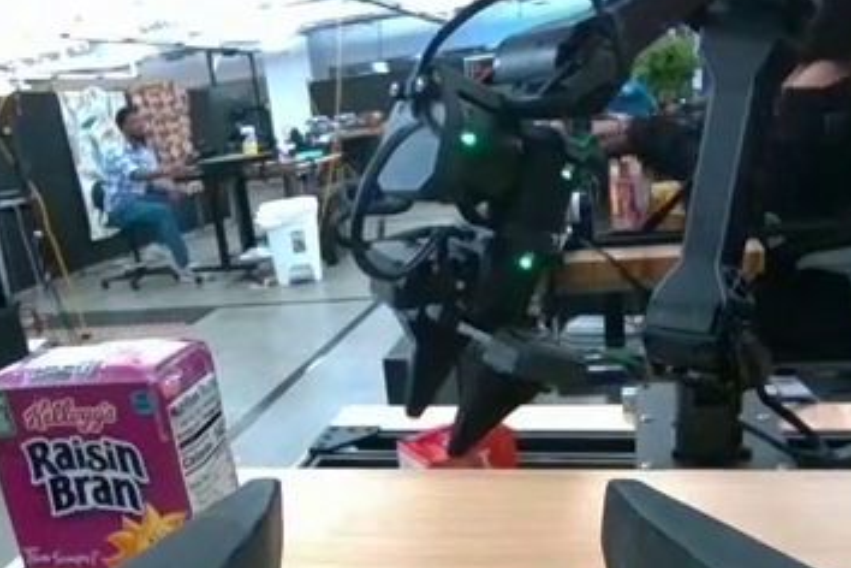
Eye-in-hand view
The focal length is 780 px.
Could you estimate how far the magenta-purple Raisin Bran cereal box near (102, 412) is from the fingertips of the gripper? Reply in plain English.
Right now, the magenta-purple Raisin Bran cereal box is 7.1 inches from the gripper tips.
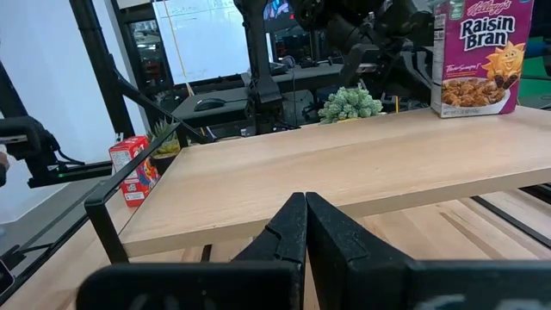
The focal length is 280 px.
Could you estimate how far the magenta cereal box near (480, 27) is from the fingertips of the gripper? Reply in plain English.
Right now, the magenta cereal box is 12.1 inches from the gripper tips.
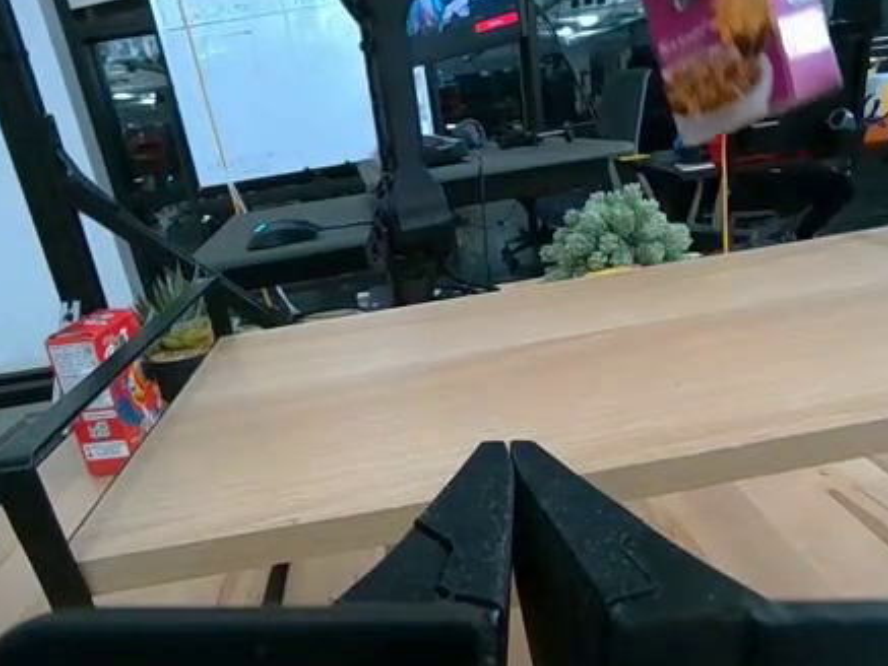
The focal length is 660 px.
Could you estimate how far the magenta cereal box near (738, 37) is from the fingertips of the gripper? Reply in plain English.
Right now, the magenta cereal box is 11.3 inches from the gripper tips.
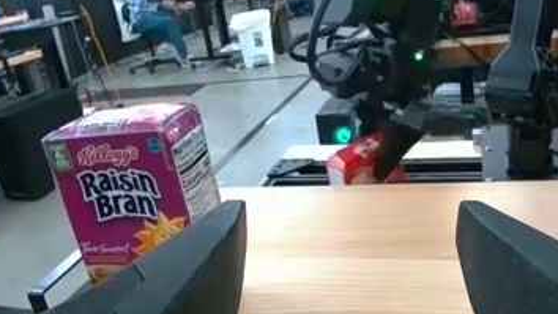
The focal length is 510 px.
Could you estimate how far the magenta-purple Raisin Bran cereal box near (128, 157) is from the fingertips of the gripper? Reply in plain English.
Right now, the magenta-purple Raisin Bran cereal box is 7.1 inches from the gripper tips.
